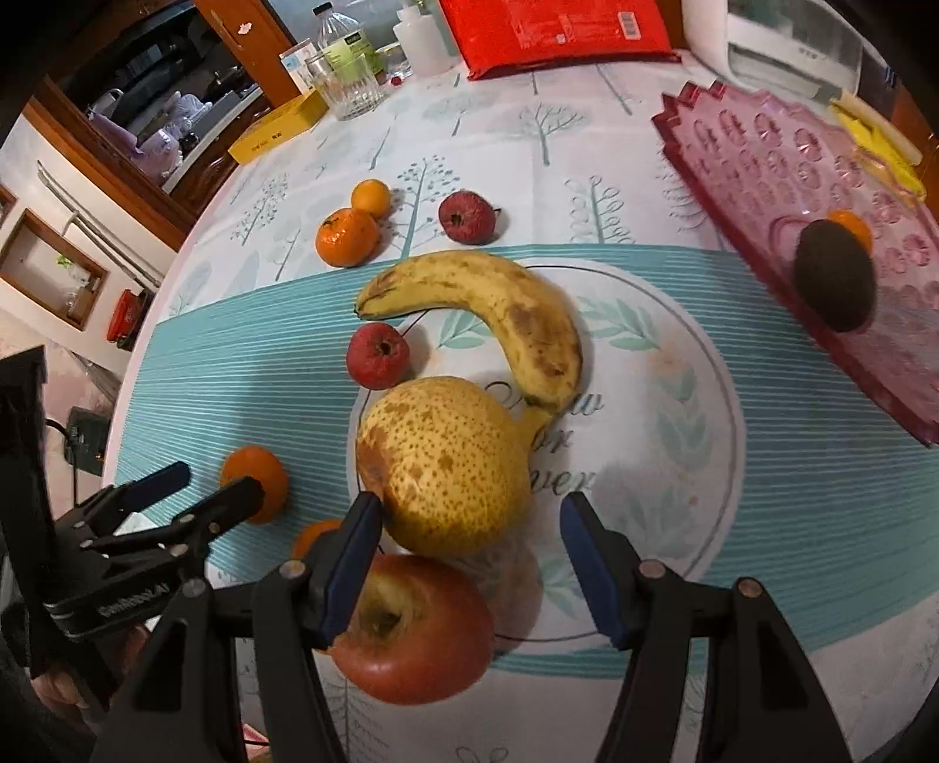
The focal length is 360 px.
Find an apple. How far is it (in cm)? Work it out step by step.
Pixel: (380, 353)
Opposite edges: (377, 322), (377, 390)
Size in pixels = 390 - 322 = 68 px
Physical size ≈ 3.4 cm
Distance from the camera = focal length · physical size / size in pixels = 360 · 3.4 / 68 = 18.0 cm
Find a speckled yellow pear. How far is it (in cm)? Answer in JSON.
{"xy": [445, 456], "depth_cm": 11.0}
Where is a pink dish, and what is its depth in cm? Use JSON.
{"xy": [735, 168], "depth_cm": 15.3}
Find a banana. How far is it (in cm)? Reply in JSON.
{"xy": [526, 313], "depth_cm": 15.3}
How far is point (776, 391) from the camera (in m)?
0.135
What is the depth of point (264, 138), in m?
0.405
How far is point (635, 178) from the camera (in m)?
0.199
